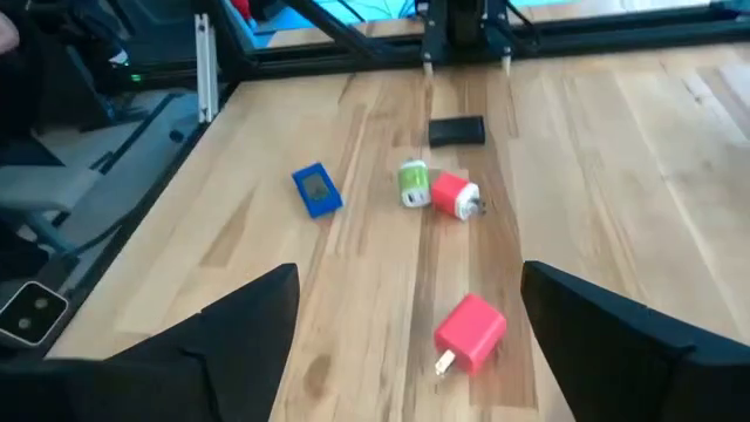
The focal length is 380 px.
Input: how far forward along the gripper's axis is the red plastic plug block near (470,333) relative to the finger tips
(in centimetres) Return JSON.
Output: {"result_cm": 10.7}
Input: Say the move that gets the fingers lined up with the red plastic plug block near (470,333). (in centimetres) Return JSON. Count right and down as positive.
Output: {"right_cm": 4.7, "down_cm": 10.6}
